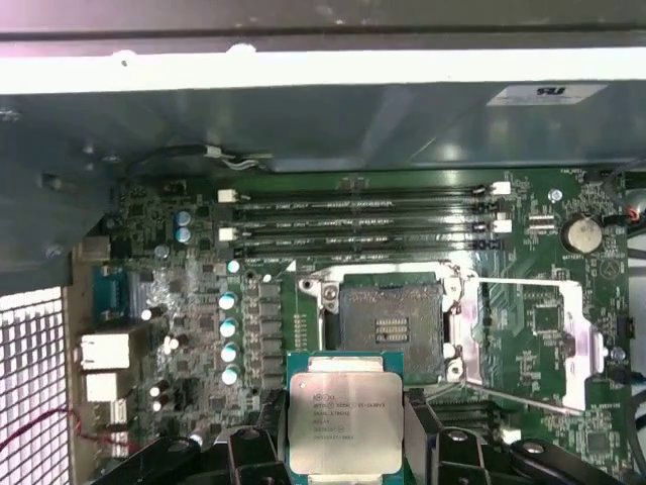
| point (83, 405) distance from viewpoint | 0.198 m. |
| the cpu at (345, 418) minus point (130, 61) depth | 0.071 m. |
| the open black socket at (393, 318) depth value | 0.228 m. |
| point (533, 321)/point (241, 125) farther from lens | Point (533, 321). |
